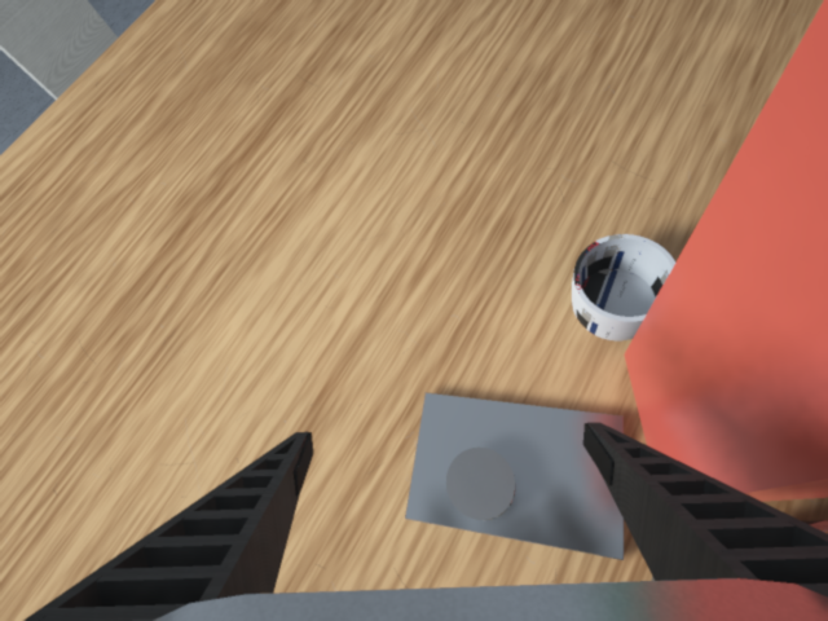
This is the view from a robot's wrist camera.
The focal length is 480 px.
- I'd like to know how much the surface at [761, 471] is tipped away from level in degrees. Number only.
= 90
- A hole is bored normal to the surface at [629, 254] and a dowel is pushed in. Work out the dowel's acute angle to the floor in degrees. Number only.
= 3
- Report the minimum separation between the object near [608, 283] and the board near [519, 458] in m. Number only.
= 0.047
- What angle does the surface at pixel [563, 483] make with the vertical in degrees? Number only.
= 90
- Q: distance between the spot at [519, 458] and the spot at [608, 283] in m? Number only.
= 0.128
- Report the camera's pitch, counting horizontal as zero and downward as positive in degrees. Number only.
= 63
